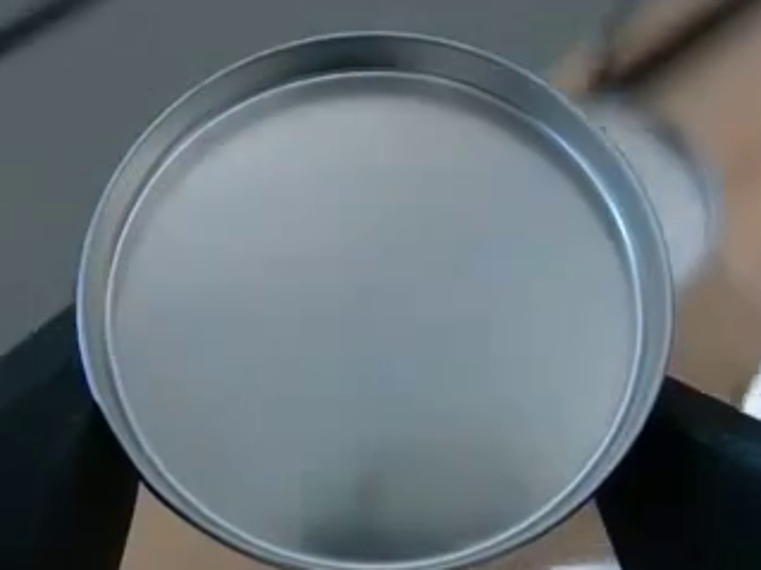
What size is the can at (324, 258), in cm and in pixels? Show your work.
Actual size ≈ 6.6 cm
Opposite edges: (172, 106), (575, 509)
Size in pixels = √((575 - 172)² + (509 - 106)²) = 570 px
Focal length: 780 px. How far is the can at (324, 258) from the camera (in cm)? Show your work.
Distance = focal length · actual size / size in pixels = 780 · 6.6 / 570 = 9.0 cm
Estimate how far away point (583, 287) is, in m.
0.092
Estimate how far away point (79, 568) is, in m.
0.078
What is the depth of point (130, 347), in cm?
9.1
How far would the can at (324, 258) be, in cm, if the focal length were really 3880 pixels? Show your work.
Distance = focal length · actual size / size in pixels = 3880 · 6.6 / 570 = 44.9 cm
